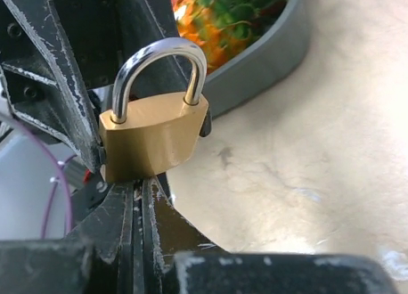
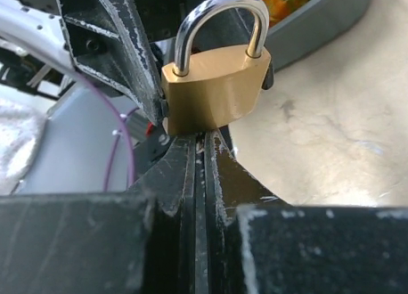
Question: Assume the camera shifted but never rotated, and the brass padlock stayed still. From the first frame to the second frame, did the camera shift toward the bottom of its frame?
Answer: Yes.

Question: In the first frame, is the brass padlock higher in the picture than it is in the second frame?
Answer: No.

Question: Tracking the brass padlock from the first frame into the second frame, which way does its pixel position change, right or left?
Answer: Right.

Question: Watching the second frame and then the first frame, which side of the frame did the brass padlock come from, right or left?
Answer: Right.

